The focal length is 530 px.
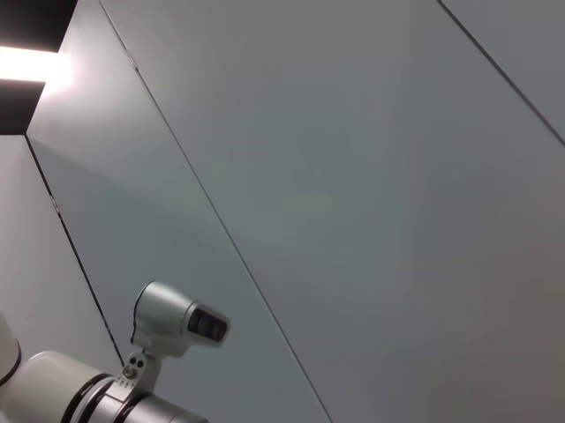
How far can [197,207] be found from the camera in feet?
2.585

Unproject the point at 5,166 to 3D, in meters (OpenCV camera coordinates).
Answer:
(-0.583, -0.097, 1.115)

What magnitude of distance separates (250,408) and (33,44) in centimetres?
287.8

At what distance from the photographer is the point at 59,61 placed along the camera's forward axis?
1.047m

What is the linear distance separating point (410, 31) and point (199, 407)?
615mm

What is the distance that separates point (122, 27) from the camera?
885 mm

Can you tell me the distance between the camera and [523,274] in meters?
0.480

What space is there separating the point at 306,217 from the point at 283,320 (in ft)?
0.461

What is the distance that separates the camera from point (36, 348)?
3.013ft

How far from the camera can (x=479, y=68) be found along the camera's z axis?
0.494 metres

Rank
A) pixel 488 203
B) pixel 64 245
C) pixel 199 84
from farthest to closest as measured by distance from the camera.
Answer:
pixel 64 245
pixel 199 84
pixel 488 203

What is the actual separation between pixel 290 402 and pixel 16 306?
0.551 meters

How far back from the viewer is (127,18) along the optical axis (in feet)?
2.861

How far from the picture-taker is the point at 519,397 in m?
0.492

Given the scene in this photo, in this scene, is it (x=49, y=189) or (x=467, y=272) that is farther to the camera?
(x=49, y=189)

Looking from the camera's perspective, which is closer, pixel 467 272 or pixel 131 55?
pixel 467 272

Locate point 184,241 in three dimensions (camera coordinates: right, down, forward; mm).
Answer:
(-157, 44, 815)

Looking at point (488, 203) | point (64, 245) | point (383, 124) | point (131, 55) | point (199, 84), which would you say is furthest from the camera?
point (64, 245)

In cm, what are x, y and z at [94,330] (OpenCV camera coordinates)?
(-35.6, 21.8, 99.3)

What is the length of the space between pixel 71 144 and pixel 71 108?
2.71 inches

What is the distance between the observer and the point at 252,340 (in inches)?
28.48

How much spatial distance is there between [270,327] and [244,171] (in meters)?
0.208

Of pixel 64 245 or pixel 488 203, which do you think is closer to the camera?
pixel 488 203
